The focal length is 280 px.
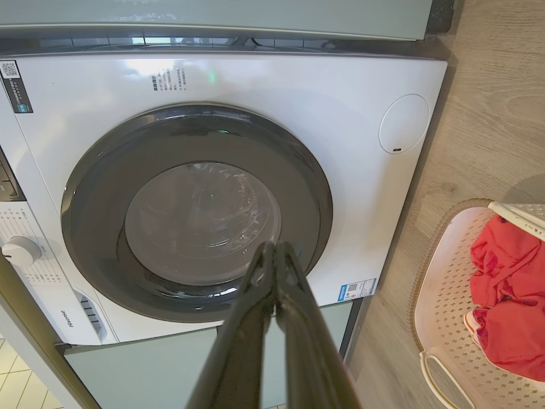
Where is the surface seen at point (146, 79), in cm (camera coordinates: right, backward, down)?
(-18.5, -40.6, -18.3)

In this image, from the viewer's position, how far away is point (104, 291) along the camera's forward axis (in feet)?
1.718

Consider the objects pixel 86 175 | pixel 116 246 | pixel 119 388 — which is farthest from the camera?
pixel 119 388

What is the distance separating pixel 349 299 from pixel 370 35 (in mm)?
646

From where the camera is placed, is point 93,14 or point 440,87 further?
point 440,87

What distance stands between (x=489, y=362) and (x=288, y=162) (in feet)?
1.498

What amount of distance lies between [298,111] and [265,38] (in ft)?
0.401

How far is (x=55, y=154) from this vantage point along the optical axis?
16.74 inches

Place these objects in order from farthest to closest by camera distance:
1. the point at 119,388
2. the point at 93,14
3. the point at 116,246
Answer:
the point at 119,388, the point at 116,246, the point at 93,14

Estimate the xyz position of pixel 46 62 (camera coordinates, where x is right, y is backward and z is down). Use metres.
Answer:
(-0.310, -0.368, -0.194)

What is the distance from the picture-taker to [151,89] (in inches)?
16.22

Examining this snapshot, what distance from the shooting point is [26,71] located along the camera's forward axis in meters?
0.367

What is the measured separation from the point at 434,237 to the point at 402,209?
11.19 inches

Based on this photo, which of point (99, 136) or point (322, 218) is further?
point (322, 218)

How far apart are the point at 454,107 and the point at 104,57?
60.4 cm

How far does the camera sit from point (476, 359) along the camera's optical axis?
17.50 inches

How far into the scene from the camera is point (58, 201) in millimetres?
462

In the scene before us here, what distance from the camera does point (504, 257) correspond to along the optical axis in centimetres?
37.7

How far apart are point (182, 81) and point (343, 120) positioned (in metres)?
0.278

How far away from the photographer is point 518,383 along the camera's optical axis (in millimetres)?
395

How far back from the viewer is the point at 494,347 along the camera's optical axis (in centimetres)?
41.5

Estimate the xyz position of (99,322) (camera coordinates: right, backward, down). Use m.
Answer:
(-0.391, -0.621, 0.266)

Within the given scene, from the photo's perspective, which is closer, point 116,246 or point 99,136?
point 99,136
